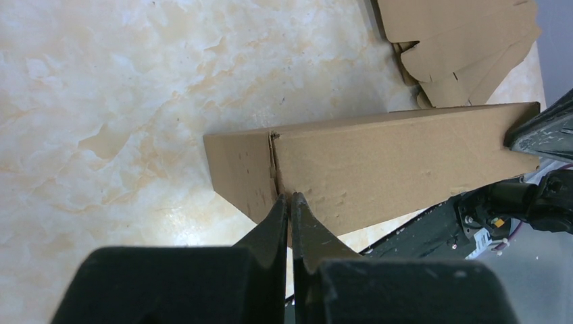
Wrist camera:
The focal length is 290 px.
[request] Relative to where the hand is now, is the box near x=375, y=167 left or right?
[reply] right
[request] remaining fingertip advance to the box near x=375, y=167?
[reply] approx. 0.029 meters
